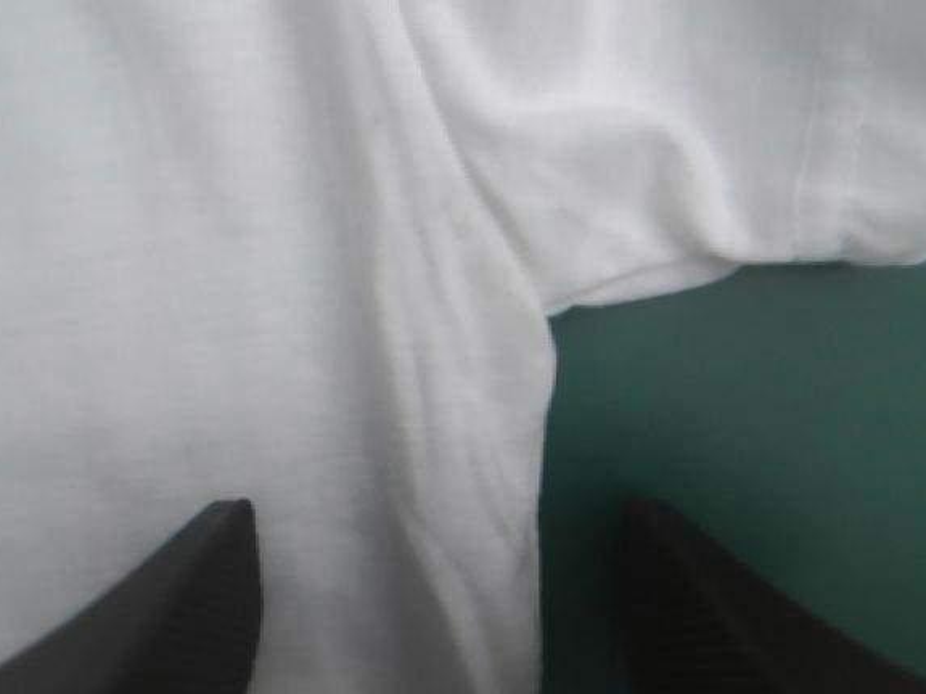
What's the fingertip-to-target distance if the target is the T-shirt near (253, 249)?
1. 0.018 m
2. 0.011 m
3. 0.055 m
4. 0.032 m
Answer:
3
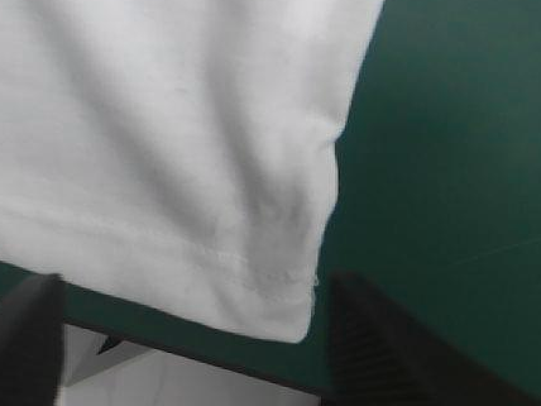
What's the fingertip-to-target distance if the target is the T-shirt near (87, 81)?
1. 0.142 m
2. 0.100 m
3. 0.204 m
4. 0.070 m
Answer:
4
